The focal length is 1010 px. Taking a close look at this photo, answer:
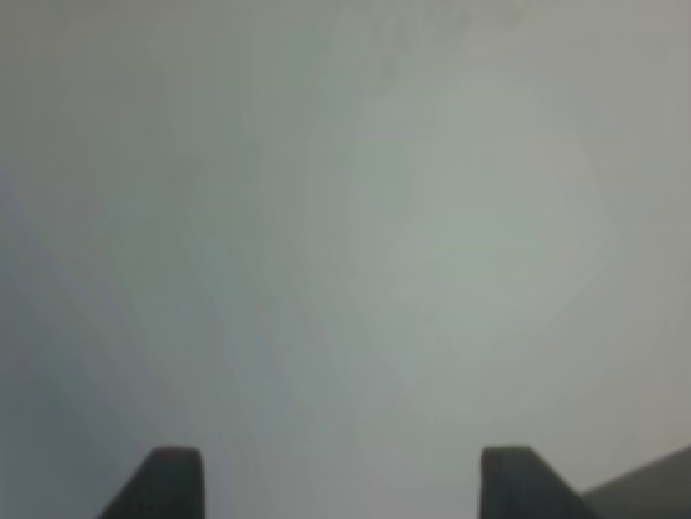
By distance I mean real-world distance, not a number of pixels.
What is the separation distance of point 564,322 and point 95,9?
0.15m

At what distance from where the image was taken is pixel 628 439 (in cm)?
30.1

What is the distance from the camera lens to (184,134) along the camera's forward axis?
0.837 feet

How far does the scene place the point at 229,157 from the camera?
258mm

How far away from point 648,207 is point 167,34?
131 mm

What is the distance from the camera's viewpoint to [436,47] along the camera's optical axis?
9.67 inches

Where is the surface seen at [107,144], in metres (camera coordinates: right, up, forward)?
(-0.061, 0.029, 0.256)

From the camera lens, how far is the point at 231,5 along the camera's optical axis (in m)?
0.24

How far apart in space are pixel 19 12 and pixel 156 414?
4.74 inches

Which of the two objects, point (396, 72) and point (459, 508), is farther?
point (459, 508)

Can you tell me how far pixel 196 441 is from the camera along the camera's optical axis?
30.0 cm

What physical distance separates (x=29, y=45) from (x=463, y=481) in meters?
0.17

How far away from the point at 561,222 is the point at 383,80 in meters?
0.06

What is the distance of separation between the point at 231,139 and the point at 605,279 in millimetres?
107

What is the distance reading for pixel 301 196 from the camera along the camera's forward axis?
0.26 m

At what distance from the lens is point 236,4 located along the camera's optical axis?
240mm

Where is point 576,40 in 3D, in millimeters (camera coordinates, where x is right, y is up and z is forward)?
(56, 53, 246)

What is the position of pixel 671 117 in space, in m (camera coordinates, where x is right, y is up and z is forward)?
(0.081, 0.035, 0.255)

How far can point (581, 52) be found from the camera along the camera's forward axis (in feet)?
0.81
